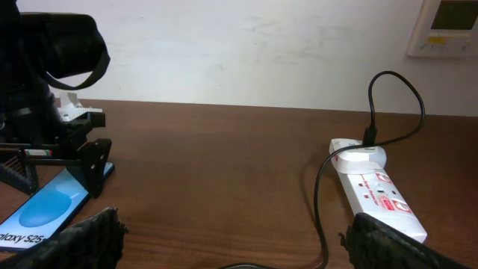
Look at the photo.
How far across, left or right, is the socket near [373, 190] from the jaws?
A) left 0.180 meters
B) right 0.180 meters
B)
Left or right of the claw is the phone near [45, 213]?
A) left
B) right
A)
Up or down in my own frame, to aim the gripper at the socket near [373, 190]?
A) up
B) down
B)
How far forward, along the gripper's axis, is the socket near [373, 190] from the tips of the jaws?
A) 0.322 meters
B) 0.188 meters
B)
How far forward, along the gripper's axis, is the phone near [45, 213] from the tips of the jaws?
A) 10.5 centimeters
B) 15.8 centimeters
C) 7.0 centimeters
B)
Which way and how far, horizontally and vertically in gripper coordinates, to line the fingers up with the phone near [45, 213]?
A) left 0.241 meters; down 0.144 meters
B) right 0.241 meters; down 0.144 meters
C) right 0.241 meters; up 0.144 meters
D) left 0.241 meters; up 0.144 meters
A)
